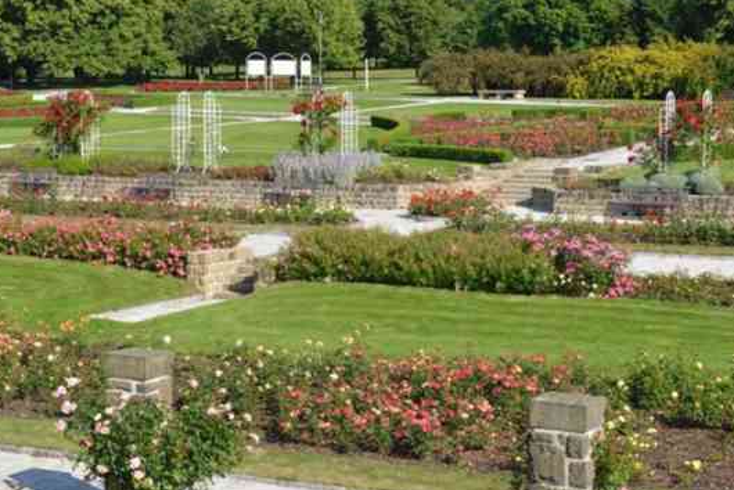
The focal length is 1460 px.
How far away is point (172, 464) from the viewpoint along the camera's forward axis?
10.2 meters

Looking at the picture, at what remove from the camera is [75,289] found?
804 inches

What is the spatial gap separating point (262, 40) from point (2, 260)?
184ft

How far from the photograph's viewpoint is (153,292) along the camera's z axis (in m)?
20.3

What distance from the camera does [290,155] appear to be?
97.6 feet

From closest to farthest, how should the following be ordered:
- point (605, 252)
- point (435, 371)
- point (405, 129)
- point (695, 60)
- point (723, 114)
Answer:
point (435, 371), point (605, 252), point (723, 114), point (405, 129), point (695, 60)

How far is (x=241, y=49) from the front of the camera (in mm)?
78825

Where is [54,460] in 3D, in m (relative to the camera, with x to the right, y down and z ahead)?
(-2.68, 1.85, 12.50)

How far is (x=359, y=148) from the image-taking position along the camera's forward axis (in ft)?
122

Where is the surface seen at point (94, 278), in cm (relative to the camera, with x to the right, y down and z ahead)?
(-392, 49, 2091)

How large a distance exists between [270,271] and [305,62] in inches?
1957

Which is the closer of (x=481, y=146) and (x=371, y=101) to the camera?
(x=481, y=146)

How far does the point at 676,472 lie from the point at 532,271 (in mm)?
6857

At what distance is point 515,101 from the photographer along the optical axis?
58876 mm

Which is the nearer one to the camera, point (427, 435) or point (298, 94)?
point (427, 435)

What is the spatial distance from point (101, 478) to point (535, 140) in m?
25.5

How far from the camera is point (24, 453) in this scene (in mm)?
12692

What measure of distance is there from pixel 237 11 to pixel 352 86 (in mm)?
8294

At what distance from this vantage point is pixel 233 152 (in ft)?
124

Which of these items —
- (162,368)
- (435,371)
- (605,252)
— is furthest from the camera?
(605,252)

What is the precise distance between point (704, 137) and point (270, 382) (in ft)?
53.1

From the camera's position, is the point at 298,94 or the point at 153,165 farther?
the point at 298,94

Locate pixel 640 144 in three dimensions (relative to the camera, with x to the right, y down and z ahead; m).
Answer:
(6.82, -2.51, 36.72)
